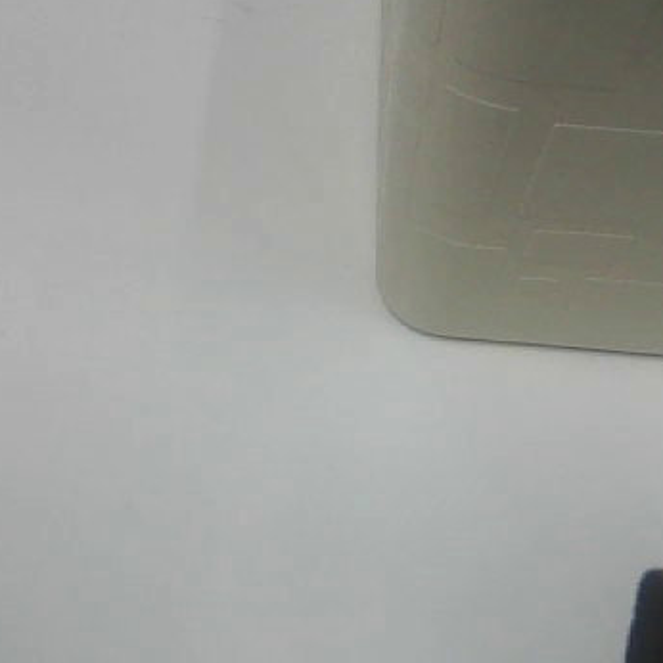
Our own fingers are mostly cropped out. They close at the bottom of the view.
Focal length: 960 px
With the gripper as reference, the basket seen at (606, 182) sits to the right.
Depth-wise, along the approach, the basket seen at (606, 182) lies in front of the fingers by 0.229 meters.
